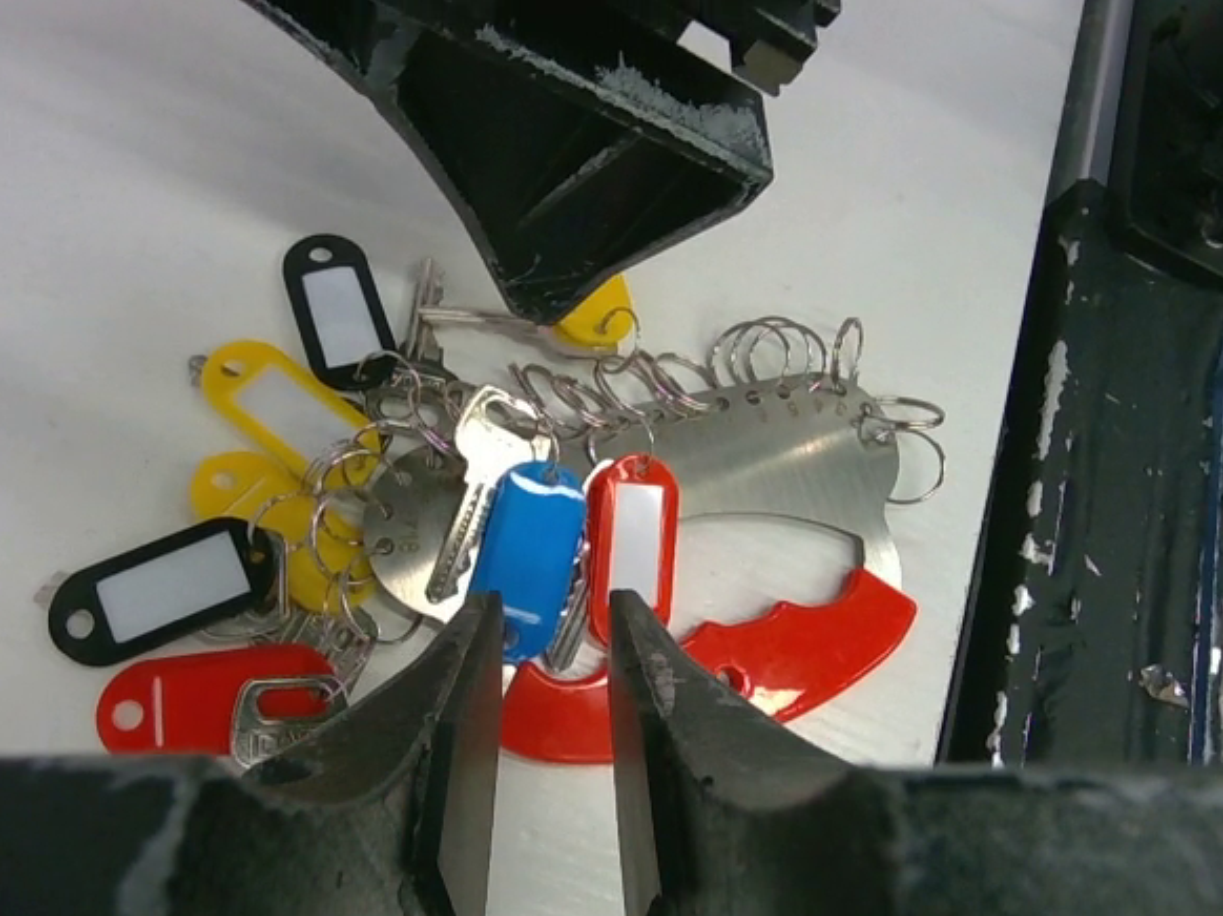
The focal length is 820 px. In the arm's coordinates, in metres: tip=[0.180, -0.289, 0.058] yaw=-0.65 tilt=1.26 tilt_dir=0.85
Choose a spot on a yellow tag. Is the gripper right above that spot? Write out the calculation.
Yellow tag: at (265, 396)
Going straight down, the gripper lands at: (519, 651)
Offset right in the picture: about -0.063 m
Offset up in the picture: about 0.061 m
Picture right, in the arm's axes = (cos(yaw), sin(yaw)) = (cos(-0.65), sin(-0.65)) = (0.796, -0.605)
Picture up, in the arm's axes = (-sin(yaw), cos(yaw)) = (0.605, 0.796)
Move = offset right * picture right + offset up * picture up = -0.063 * (0.796, -0.605) + 0.061 * (0.605, 0.796) = (-0.013, 0.087) m
New position = tip + move = (0.180, -0.289) + (-0.013, 0.087) = (0.167, -0.202) m
Distance to move = sqrt((-0.013)^2 + 0.087^2) = 0.088 m
Lined up (within 0.02 m)? 0.088 >= 0.02, so no
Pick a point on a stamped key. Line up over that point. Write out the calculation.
Stamped key: at (490, 448)
Going straight down, the gripper lands at: (519, 651)
Offset right in the picture: about -0.008 m
Offset up in the picture: about 0.050 m
Picture right, in the arm's axes = (cos(yaw), sin(yaw)) = (cos(-0.65), sin(-0.65)) = (0.796, -0.605)
Picture up, in the arm's axes = (-sin(yaw), cos(yaw)) = (0.605, 0.796)
Move = offset right * picture right + offset up * picture up = -0.008 * (0.796, -0.605) + 0.050 * (0.605, 0.796) = (0.024, 0.045) m
New position = tip + move = (0.180, -0.289) + (0.024, 0.045) = (0.204, -0.244) m
Distance to move = sqrt(0.024^2 + 0.045^2) = 0.051 m
Lined up before the move (within 0.02 m)? 0.051 >= 0.02, so no
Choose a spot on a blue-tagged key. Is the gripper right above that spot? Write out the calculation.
Blue-tagged key: at (536, 524)
Going straight down, the gripper lands at: (519, 651)
Offset right in the picture: about 0.003 m
Offset up in the picture: about 0.029 m
Picture right, in the arm's axes = (cos(yaw), sin(yaw)) = (cos(-0.65), sin(-0.65)) = (0.796, -0.605)
Picture up, in the arm's axes = (-sin(yaw), cos(yaw)) = (0.605, 0.796)
Move = offset right * picture right + offset up * picture up = 0.003 * (0.796, -0.605) + 0.029 * (0.605, 0.796) = (0.020, 0.021) m
New position = tip + move = (0.180, -0.289) + (0.020, 0.021) = (0.200, -0.268) m
Distance to move = sqrt(0.020^2 + 0.021^2) = 0.029 m
Lined up (within 0.02 m)? 0.029 >= 0.02, so no
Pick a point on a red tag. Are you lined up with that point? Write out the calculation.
Red tag: at (633, 492)
Going straight down, the gripper lands at: (519, 651)
Offset right in the picture: about 0.027 m
Offset up in the picture: about 0.038 m
Picture right, in the arm's axes = (cos(yaw), sin(yaw)) = (cos(-0.65), sin(-0.65)) = (0.796, -0.605)
Picture up, in the arm's axes = (-sin(yaw), cos(yaw)) = (0.605, 0.796)
Move = offset right * picture right + offset up * picture up = 0.027 * (0.796, -0.605) + 0.038 * (0.605, 0.796) = (0.044, 0.014) m
New position = tip + move = (0.180, -0.289) + (0.044, 0.014) = (0.224, -0.275) m
Distance to move = sqrt(0.044^2 + 0.014^2) = 0.046 m
Lined up (within 0.02 m)? 0.046 >= 0.02, so no
